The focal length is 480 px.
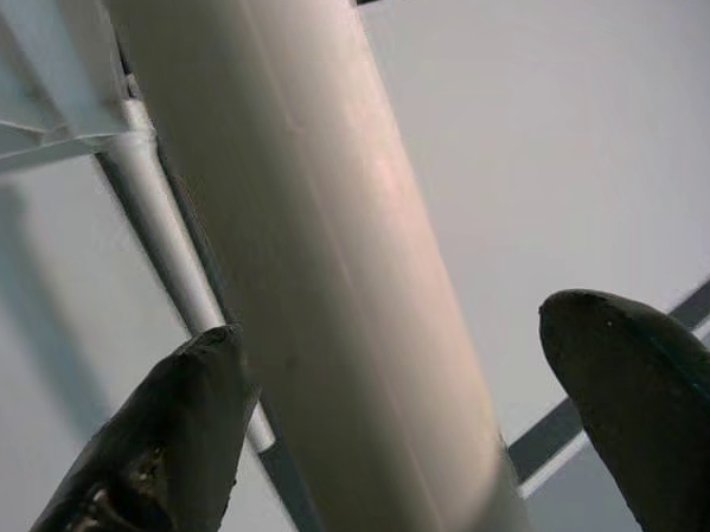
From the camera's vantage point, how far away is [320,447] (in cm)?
7.6

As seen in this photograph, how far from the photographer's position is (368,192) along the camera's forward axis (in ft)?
0.231

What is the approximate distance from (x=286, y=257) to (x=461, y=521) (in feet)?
0.156

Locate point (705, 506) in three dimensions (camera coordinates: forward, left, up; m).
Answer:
(0.061, -0.045, -0.031)

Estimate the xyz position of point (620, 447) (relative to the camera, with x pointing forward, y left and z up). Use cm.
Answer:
(7.7, -4.3, -2.9)

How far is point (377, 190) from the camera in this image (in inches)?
2.81

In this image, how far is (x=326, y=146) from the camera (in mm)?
69

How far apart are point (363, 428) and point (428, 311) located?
2.1 cm

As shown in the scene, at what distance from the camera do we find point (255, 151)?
6.9 cm

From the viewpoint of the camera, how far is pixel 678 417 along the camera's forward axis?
2.61 inches

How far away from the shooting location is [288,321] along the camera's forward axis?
72 millimetres

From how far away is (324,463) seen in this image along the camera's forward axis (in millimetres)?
75

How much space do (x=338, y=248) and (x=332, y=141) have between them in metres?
0.015

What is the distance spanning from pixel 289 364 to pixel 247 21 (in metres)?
0.050

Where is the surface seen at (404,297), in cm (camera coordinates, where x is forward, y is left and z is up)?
(7.2, -0.7, -0.5)

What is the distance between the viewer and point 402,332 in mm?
72

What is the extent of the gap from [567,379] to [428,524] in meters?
0.042

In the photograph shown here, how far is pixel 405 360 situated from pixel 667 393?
0.038m
